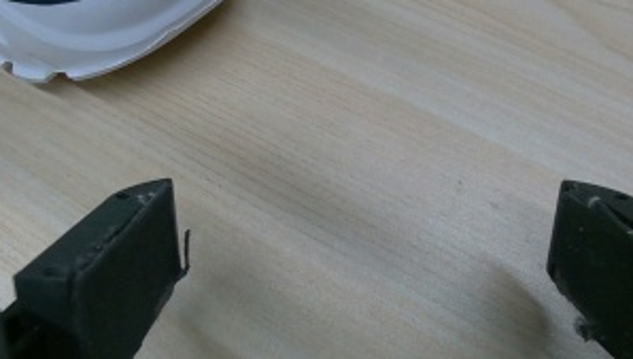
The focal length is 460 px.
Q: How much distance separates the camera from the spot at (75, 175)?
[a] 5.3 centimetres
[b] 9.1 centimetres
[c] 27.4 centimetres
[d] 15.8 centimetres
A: [d] 15.8 centimetres
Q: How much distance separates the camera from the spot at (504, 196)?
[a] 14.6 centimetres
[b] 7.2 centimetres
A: [a] 14.6 centimetres
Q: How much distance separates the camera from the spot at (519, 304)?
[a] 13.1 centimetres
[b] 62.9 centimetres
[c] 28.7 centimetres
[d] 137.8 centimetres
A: [a] 13.1 centimetres
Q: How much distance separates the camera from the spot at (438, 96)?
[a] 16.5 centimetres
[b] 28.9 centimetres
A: [a] 16.5 centimetres
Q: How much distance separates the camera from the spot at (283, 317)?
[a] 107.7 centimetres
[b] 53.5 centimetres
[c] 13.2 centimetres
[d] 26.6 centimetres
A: [c] 13.2 centimetres
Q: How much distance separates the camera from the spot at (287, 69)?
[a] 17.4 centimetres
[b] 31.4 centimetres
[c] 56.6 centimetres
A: [a] 17.4 centimetres
